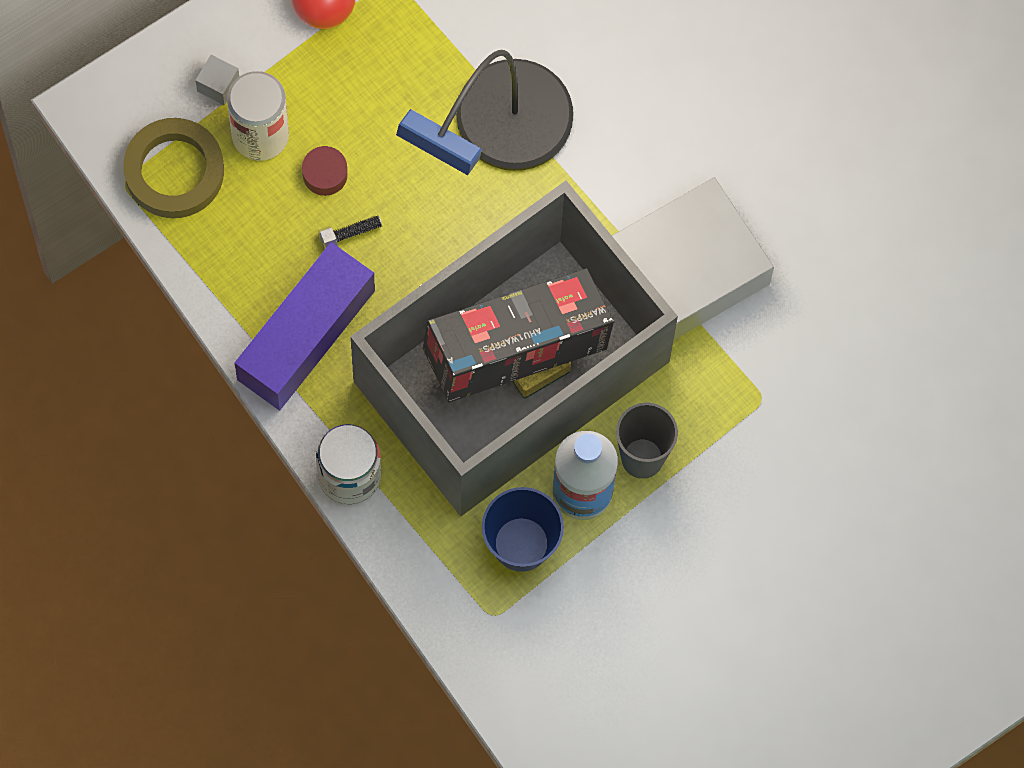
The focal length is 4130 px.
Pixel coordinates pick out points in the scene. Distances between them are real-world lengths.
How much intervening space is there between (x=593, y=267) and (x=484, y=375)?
0.221 m

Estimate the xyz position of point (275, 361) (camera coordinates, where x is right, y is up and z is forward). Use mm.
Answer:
(-265, 25, 4626)

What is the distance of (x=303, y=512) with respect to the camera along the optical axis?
217.54 inches

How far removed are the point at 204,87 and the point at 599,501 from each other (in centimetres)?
67.7

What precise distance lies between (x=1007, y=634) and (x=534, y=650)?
53.0 centimetres

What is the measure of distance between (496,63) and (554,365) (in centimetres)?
40.3

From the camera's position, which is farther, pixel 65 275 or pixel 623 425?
pixel 65 275

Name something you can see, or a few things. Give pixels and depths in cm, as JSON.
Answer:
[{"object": "jar", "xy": [348, 464], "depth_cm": 456.2}]

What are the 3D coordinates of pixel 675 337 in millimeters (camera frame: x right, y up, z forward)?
(186, 53, 4704)

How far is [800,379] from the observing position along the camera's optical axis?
185.12 inches

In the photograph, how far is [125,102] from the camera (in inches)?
188.43

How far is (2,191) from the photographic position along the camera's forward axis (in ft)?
18.541

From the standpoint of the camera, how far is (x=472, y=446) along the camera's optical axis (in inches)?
183.76

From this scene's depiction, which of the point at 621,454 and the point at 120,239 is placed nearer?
the point at 621,454

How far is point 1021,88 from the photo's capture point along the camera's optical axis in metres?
4.811

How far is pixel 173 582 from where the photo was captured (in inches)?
216.31

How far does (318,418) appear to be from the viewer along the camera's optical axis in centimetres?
467.9
